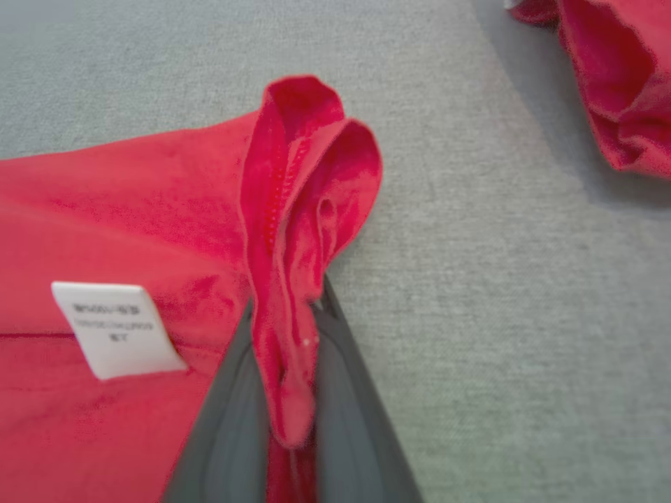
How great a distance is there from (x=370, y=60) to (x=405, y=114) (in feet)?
0.14

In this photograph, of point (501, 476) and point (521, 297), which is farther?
point (521, 297)

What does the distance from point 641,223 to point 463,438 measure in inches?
3.67

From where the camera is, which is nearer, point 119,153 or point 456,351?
point 456,351

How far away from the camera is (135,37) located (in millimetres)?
188

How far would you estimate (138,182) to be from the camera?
0.393ft

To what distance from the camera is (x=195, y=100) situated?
6.02 inches

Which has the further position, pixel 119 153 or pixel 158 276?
pixel 119 153

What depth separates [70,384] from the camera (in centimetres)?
8.9

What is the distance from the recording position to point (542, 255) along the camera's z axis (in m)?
0.11

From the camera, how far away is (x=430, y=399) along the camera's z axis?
0.10m

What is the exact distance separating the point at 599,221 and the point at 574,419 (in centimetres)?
6.4

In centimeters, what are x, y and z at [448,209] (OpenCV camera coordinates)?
(3.8, -1.5, 12.2)

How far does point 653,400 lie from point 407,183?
9.2 centimetres

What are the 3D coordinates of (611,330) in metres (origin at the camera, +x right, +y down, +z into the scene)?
(0.078, 0.022, 0.104)

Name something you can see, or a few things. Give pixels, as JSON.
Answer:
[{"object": "bunched red hem", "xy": [298, 230]}]

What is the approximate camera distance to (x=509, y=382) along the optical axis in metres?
0.10

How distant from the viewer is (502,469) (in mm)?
88
